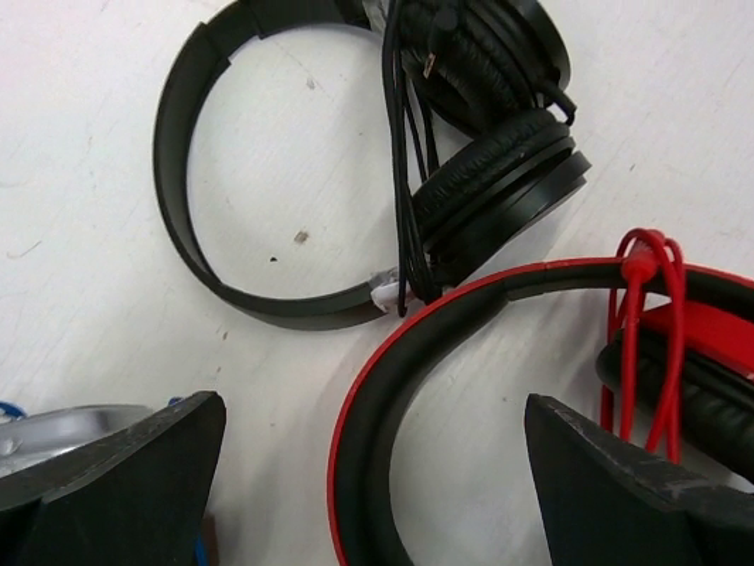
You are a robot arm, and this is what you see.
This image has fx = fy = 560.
Right or left: which way to slide the gripper toward the black headphones at (501,170)?
Right.
Give the distance from the end effector fingertips to the headband at (374,481). Give it in cm. A rough figure will do.
About 7cm.
